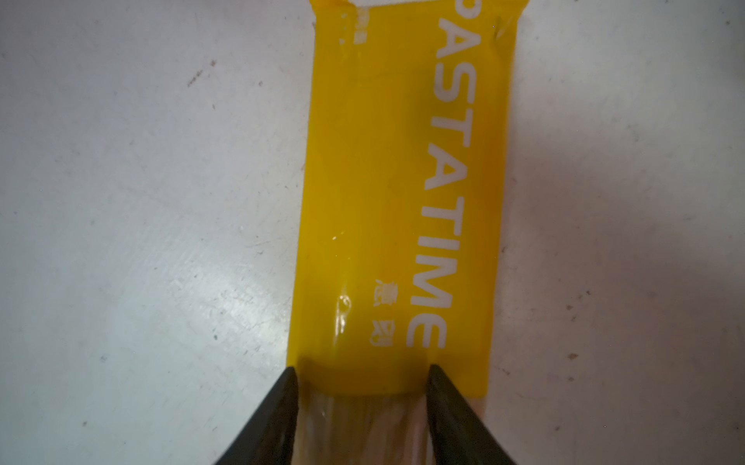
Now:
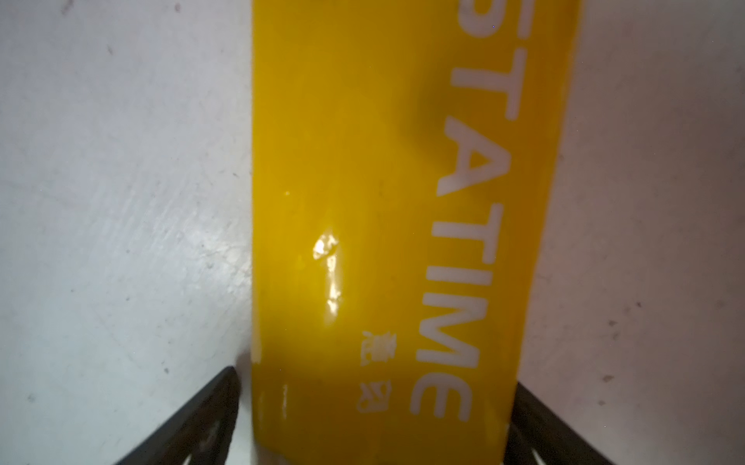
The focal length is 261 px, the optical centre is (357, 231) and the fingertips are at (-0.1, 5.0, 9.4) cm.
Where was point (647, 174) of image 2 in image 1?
[577, 194]
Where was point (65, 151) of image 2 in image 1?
[171, 168]
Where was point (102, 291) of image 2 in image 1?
[177, 269]
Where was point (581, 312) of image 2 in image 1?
[543, 297]
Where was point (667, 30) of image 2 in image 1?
[576, 103]
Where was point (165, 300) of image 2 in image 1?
[223, 277]
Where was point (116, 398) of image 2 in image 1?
[172, 360]
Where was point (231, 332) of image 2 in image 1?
[271, 304]
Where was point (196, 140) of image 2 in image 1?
[262, 163]
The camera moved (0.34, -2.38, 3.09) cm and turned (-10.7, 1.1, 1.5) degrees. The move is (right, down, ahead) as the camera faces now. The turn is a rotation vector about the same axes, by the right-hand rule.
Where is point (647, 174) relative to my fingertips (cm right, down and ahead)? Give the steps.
Match in image 1: (577, 194)
Lens distortion: small
Without the rotation = (577, 194) rotated by (10.7, -1.1, -1.5) degrees = (577, 137)
Parallax in x = 577 - 647 = -70 px
Pixels from centre = 577 - 357 = 220 px
Depth = (focal length * move right - pixels from centre * move ahead) / parallax = (261 * 0.34 - 220 * 3.09) / (-70) = (88.74 - 679.8) / (-70) = -591.06 / (-70) = 8.4 cm
Right of the camera = (x - centre x) * depth / focal length = (647 - 357) * 8.4 / 261 = 9.3 cm
Down from the camera = (y - centre y) * depth / focal length = (174 - 231) * 8.4 / 261 = -1.8 cm
From the fingertips = (right, down, depth) - fingertips = (9.3, -1.8, 8.4) - (-0.1, 5.0, 9.4) = (9.4, -6.8, -1.0) cm
Would the fingertips close on that exact spot? no
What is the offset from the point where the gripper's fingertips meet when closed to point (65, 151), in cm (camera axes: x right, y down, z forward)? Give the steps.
Match in image 1: (171, 168)
Lens distortion: small
Without the rotation = (171, 168) rotated by (10.7, -1.1, -1.5) degrees = (148, 117)
Parallax in x = 148 - 65 = 83 px
Pixels from centre = 148 - 357 = -209 px
Depth = (focal length * move right - pixels from centre * move ahead) / parallax = (261 * 0.34 - (-209) * 3.09) / 83 = (88.74 - (-645.81)) / 83 = 734.55 / 83 = 8.8 cm
Right of the camera = (x - centre x) * depth / focal length = (65 - 357) * 8.8 / 261 = -9.8 cm
Down from the camera = (y - centre y) * depth / focal length = (151 - 231) * 8.8 / 261 = -2.7 cm
From the fingertips = (right, down, depth) - fingertips = (-9.8, -2.7, 8.8) - (-0.1, 5.0, 9.4) = (-9.7, -7.7, -0.6) cm
Would the fingertips close on that exact spot? no
